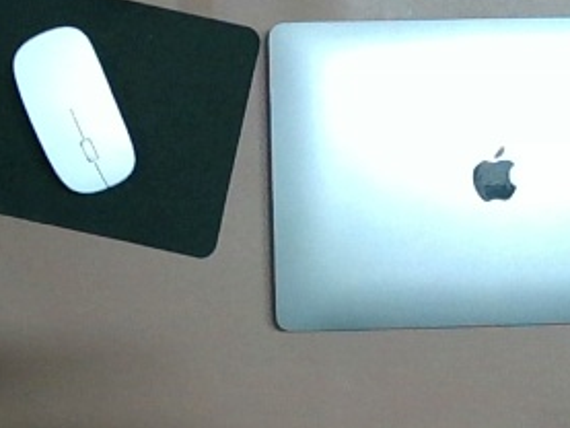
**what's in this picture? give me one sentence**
a white mouse sits on a dark mouse pad next to a closed silver laptop on a brownish surface.

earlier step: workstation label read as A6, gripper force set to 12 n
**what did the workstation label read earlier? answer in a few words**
it read A6

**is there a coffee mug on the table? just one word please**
no

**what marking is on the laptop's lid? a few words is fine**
a dark apple logo

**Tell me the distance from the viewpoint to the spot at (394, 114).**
About 54.8 cm

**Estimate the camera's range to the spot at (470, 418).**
About 56.2 cm

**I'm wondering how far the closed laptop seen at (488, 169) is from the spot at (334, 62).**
About 12.8 cm

